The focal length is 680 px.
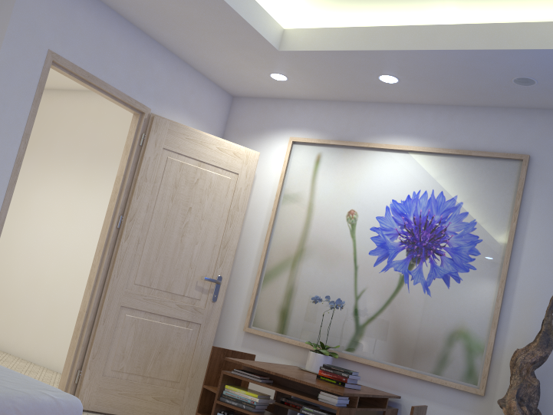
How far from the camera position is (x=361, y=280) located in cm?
452

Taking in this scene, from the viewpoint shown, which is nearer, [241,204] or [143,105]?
[143,105]

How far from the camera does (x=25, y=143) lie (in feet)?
12.4

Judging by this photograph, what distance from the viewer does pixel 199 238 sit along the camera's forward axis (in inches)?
187

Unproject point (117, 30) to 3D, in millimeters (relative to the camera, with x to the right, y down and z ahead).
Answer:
(-1010, -1128, 4283)

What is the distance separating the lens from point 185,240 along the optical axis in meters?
4.70

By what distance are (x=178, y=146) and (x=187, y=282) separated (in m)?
0.95

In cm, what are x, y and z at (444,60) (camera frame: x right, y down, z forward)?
(94, -82, 388)

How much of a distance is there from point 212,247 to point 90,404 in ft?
4.36

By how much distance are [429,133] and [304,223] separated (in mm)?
1049

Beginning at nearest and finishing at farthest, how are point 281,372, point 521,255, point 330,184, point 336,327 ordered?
1. point 281,372
2. point 521,255
3. point 336,327
4. point 330,184

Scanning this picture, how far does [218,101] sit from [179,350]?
6.32 feet

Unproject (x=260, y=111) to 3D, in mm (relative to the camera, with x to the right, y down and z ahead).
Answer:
(-126, -744, 5278)

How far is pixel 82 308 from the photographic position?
4.40 metres

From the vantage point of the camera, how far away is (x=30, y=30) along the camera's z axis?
372cm

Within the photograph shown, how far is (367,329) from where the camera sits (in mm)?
4420

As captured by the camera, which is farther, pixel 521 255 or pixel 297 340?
pixel 297 340

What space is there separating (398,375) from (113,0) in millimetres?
2891

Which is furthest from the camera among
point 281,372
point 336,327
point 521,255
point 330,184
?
point 330,184

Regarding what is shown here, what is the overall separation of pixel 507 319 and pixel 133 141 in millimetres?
2619

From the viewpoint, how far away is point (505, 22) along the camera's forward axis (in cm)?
375

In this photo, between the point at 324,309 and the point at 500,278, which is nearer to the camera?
the point at 500,278

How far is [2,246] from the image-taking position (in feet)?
20.8
